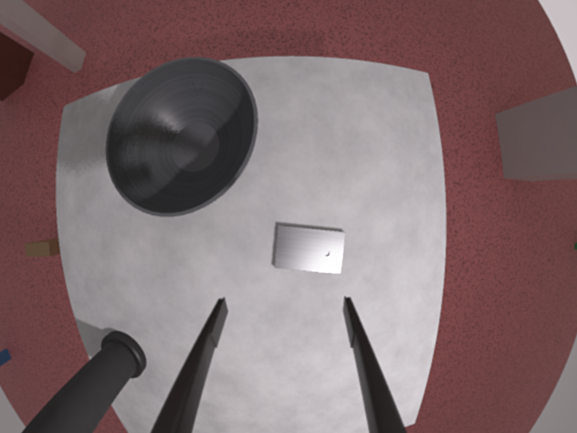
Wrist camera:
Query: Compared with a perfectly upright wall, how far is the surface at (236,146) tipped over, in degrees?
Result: 42
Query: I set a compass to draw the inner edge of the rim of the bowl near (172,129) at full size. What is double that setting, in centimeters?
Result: 17.7
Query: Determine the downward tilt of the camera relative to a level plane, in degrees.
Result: 86
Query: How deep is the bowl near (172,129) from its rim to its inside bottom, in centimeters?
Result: 7.9
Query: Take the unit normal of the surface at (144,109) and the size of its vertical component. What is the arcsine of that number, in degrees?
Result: 31
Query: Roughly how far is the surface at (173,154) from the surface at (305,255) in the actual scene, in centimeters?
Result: 22.8
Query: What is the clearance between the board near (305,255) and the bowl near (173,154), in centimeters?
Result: 8.6
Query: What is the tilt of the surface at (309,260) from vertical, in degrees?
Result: 90
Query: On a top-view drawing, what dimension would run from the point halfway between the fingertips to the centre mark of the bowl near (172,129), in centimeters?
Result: 18.0
